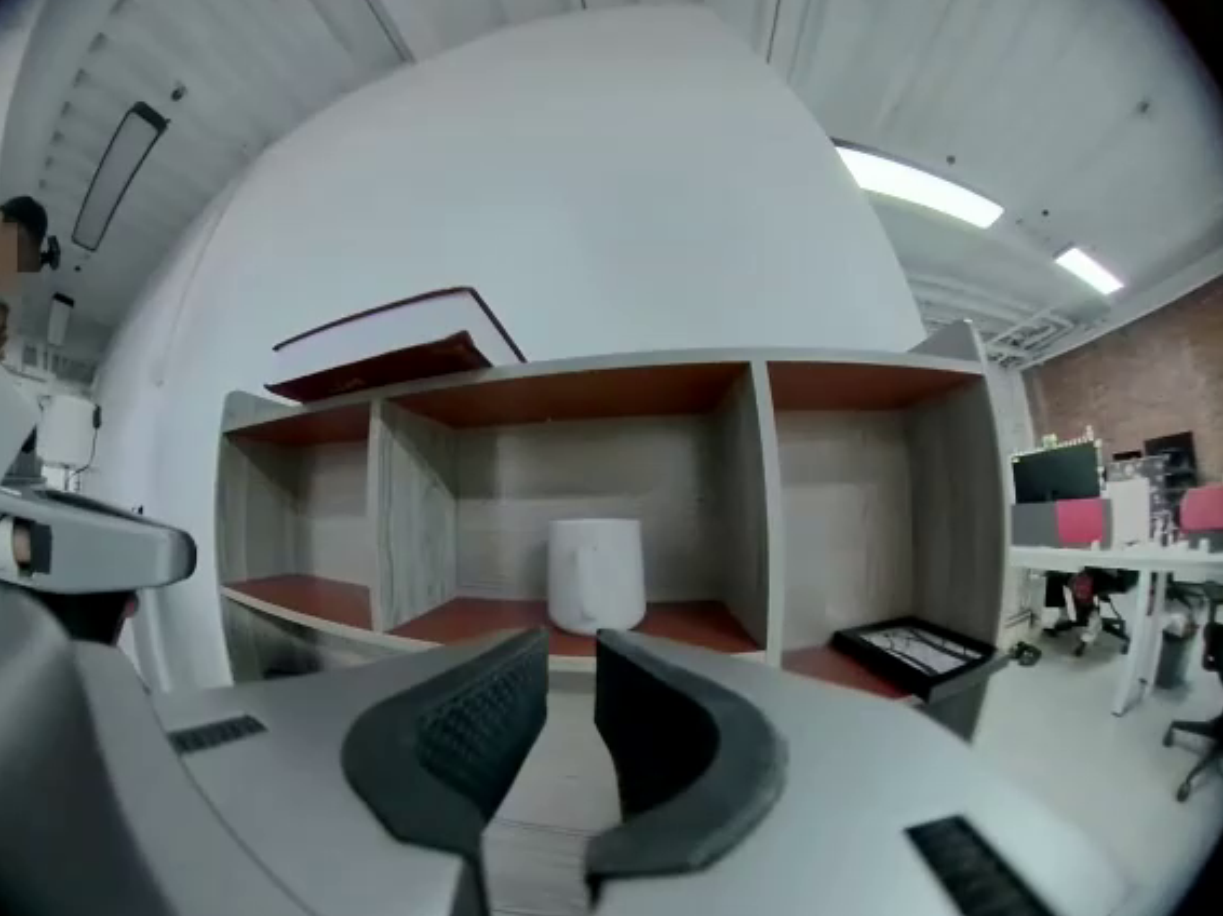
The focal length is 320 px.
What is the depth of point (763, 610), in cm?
20.0
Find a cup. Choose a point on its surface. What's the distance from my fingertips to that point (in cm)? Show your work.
Where the fingertips would meet: pixel (561, 628), depth ≈ 10.7 cm
Cup: pixel (595, 571), depth ≈ 23.6 cm
Ahead = object depth - fingertip depth = 23.6 - 10.7 = 12.9 cm
Right of the fingertips ≈ 1.7 cm
Down from the fingertips ≈ 1.8 cm
Distance = sqrt(ahead^2 + right^2 + down^2) = sqrt(12.9^2 + 1.7^2 + 1.8^2) = 13.1 cm
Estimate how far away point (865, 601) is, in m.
0.29
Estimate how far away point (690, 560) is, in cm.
32.7
